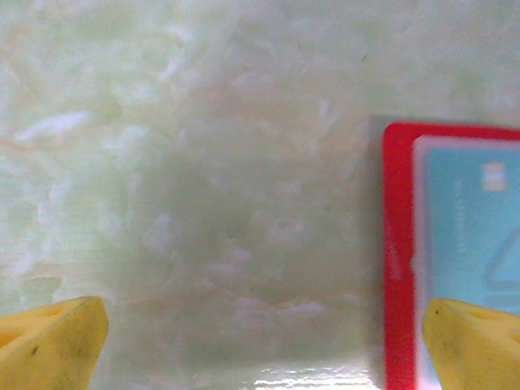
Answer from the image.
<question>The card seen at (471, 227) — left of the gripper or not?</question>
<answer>no</answer>
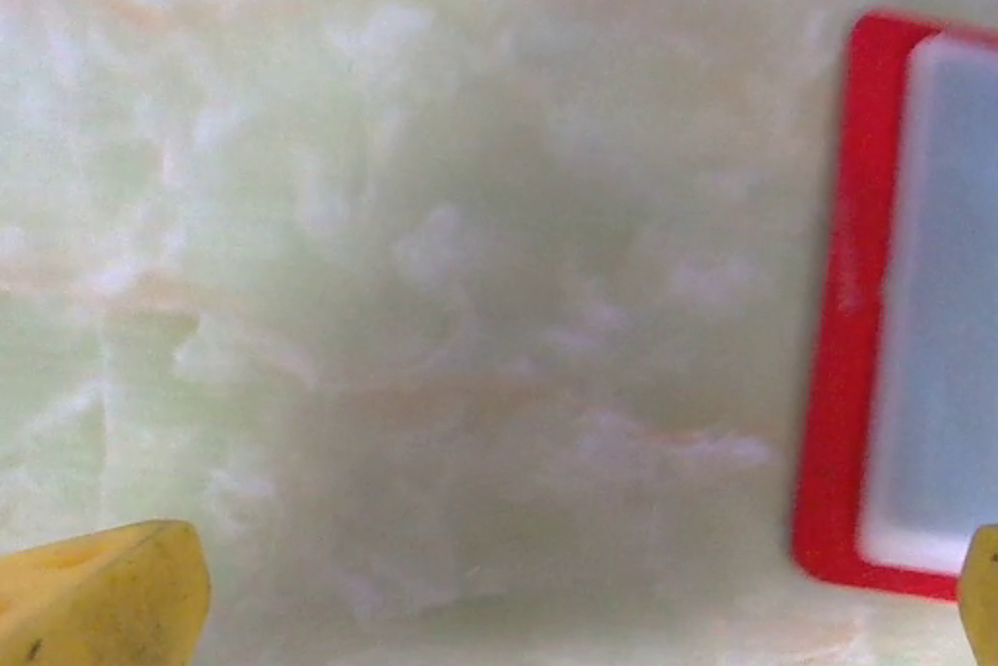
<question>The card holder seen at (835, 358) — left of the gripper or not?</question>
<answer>no</answer>
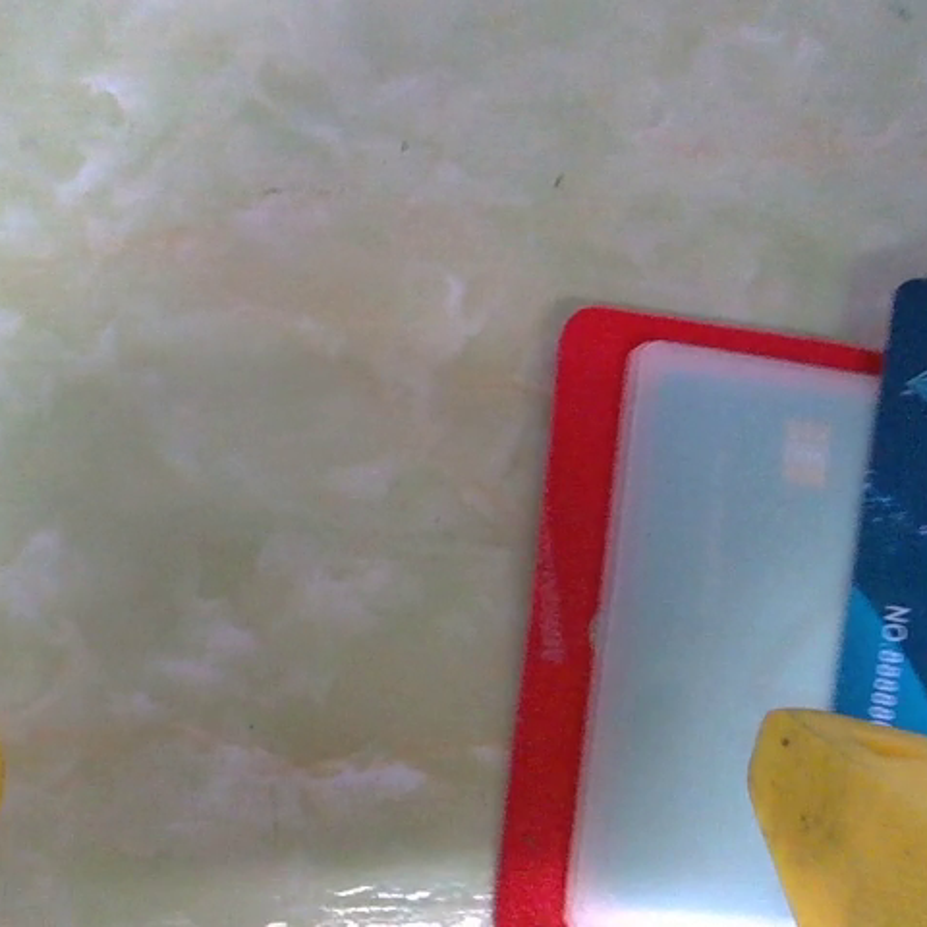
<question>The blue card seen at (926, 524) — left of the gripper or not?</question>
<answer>no</answer>
